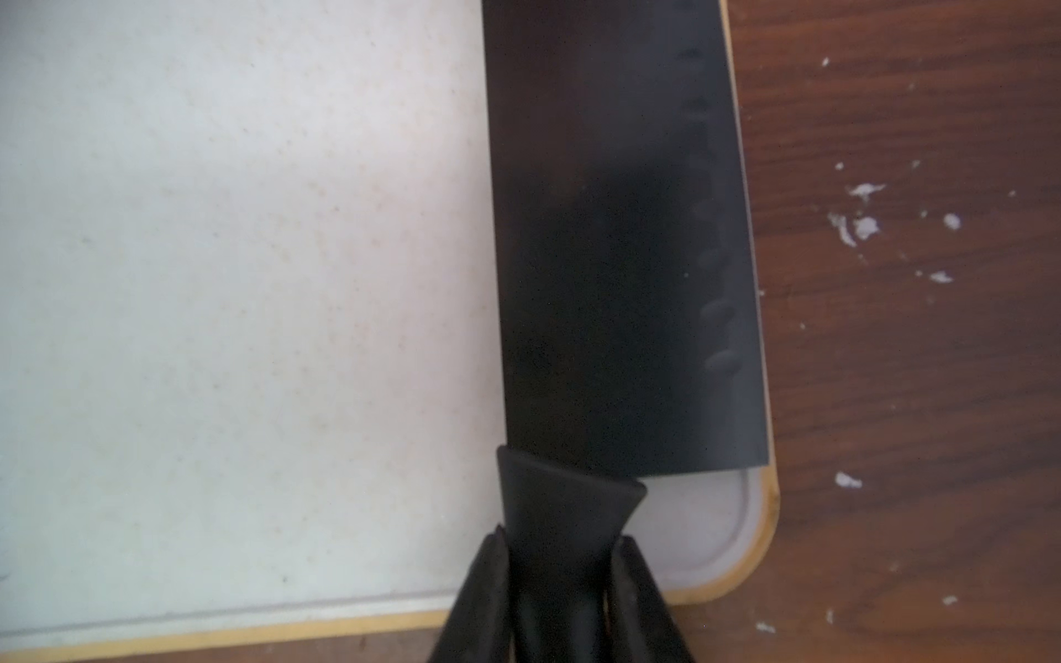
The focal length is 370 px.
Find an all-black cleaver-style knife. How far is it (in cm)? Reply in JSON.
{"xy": [631, 341], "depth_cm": 9.5}
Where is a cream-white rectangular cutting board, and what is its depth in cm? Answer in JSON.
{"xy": [252, 417], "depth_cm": 10.7}
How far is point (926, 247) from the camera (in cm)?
10.7
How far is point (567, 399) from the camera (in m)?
0.09
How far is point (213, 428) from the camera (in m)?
0.11
